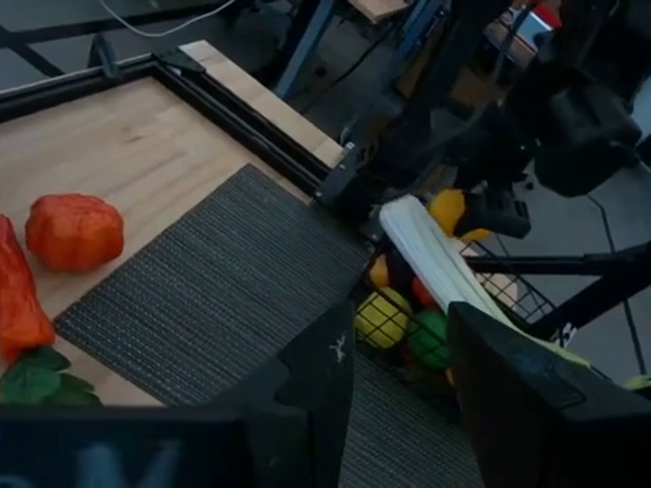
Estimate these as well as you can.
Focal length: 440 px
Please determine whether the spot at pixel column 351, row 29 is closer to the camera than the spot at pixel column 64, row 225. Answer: No.
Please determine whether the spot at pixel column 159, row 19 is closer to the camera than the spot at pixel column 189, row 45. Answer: No.
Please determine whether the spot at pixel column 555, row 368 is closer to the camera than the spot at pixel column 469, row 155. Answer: Yes.
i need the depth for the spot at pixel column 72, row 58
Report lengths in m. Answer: 1.986 m.
